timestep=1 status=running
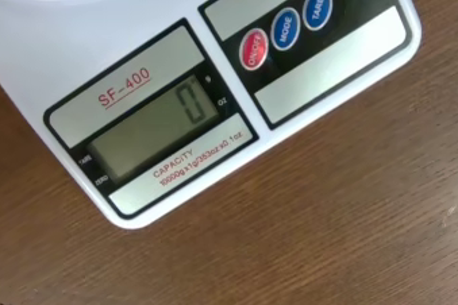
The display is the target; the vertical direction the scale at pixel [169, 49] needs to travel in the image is down.
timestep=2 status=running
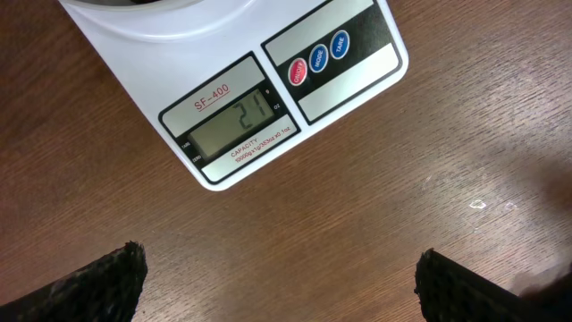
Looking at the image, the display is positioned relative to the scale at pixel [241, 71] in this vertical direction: down.
